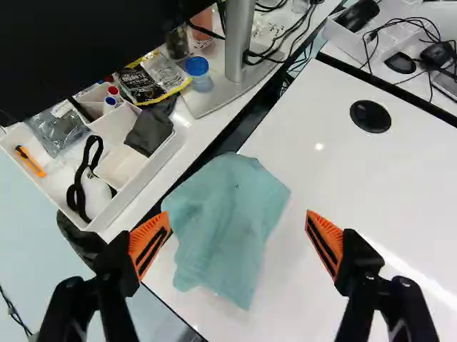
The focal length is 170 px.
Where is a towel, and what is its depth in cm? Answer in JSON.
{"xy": [227, 221], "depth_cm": 22.9}
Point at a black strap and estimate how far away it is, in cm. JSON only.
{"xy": [75, 193], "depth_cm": 32.5}
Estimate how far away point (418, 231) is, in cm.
26.8
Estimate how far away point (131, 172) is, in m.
0.334
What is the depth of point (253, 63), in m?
0.419
